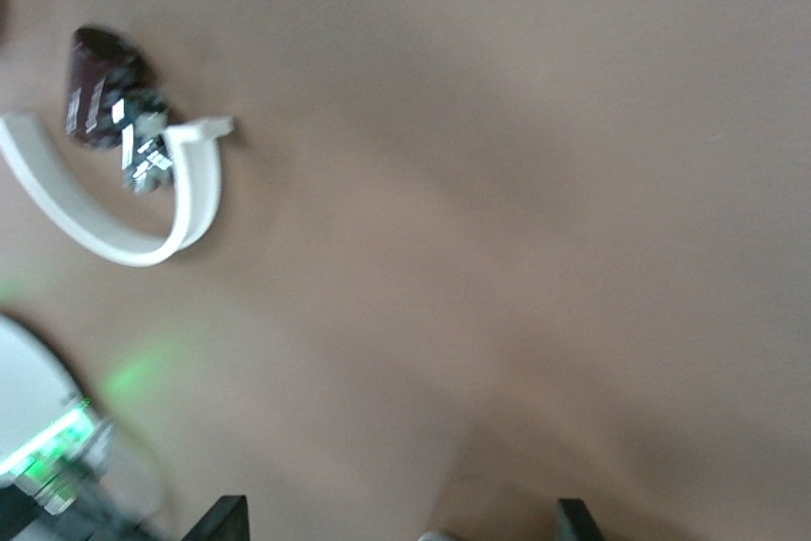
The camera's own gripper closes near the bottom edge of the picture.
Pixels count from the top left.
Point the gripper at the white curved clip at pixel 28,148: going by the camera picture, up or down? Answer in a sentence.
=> From the wrist cam's viewpoint, getting the tool on the white curved clip at pixel 28,148 means going up.
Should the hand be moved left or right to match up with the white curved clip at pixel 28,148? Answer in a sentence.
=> To line up with the white curved clip at pixel 28,148, the gripper must shift left.
